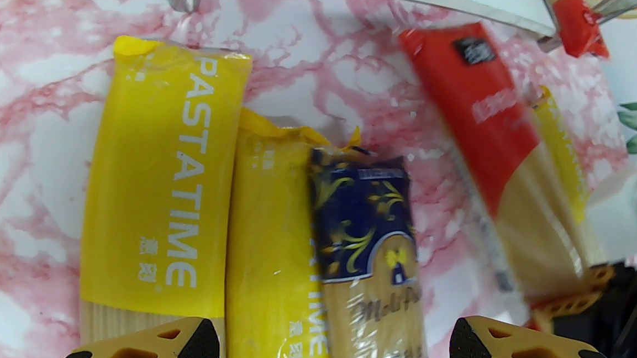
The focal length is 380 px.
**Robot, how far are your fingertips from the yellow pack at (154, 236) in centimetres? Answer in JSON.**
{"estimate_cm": 11.1}

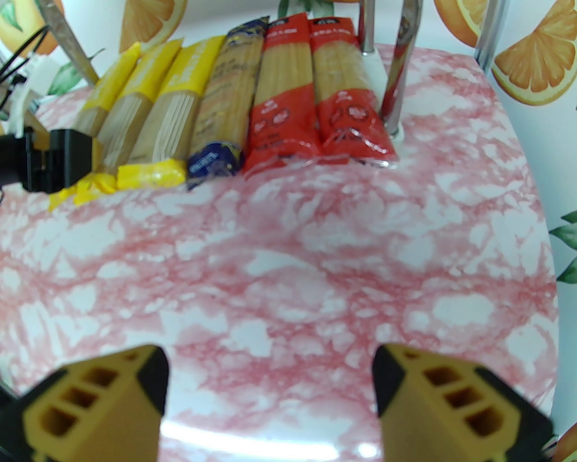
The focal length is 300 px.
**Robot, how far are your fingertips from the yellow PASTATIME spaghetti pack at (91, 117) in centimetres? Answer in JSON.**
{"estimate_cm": 40.5}

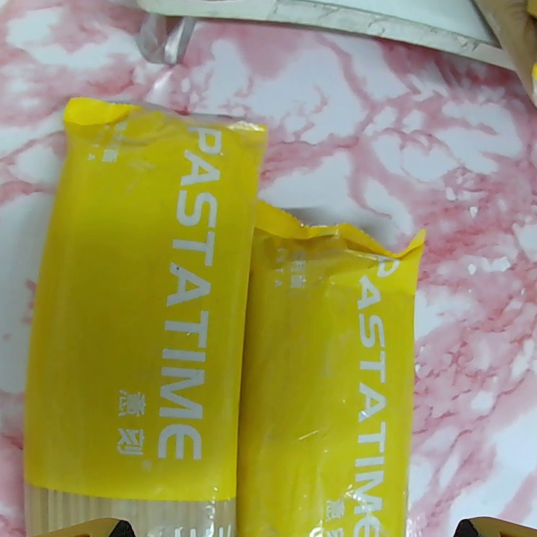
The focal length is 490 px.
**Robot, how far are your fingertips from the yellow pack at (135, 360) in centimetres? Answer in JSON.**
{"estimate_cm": 8.8}

